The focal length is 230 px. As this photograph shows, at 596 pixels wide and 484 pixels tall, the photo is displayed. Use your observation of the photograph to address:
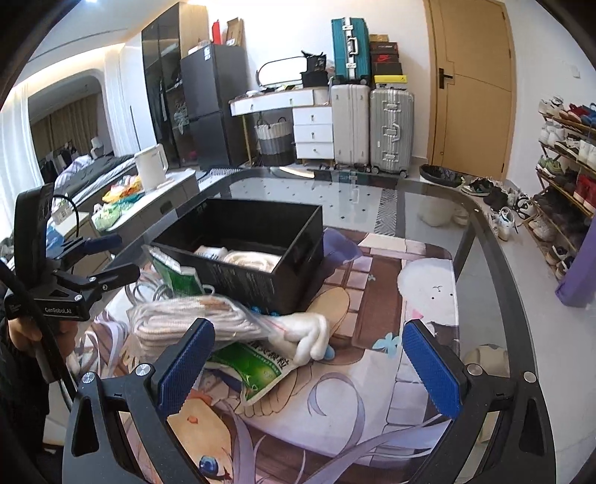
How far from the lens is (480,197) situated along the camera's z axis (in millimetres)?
1400

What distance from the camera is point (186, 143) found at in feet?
7.363

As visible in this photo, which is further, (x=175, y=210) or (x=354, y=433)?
(x=175, y=210)

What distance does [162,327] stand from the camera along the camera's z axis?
125 millimetres

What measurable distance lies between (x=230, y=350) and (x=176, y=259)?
113 millimetres

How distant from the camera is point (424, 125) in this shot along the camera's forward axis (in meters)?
1.718

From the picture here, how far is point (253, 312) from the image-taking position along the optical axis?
0.197 meters

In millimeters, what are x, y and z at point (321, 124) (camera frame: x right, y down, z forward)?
(101, -1112, 1667)

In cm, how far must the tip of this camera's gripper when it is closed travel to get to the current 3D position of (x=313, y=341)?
4.9

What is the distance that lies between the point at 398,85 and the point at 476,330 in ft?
6.191

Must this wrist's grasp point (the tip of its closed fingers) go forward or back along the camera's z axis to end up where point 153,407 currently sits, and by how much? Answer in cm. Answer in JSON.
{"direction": "back", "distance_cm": 8.5}

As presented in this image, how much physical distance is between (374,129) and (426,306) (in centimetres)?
173.2

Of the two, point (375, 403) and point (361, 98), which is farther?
point (361, 98)

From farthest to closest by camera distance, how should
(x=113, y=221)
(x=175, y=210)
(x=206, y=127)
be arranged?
(x=206, y=127) → (x=113, y=221) → (x=175, y=210)

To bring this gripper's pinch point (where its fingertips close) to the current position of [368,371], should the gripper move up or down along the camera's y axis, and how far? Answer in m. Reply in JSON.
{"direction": "down", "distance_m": 0.060}

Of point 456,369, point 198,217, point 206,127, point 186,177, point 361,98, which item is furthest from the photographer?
point 206,127

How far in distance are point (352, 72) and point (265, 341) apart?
6.311 ft

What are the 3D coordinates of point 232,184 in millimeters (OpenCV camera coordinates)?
(-229, -219, 633)

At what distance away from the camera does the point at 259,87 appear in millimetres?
1877

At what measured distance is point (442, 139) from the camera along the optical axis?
5.686ft

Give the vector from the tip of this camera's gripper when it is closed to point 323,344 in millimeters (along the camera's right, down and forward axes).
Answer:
(10, 31, 40)

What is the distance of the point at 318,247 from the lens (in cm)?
26.5

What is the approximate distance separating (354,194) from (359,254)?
216 millimetres

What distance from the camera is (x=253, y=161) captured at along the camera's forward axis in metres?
2.209

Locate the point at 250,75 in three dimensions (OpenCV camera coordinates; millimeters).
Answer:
(-642, -1993, 1835)

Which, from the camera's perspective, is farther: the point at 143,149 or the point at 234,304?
the point at 143,149

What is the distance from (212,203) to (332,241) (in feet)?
0.600
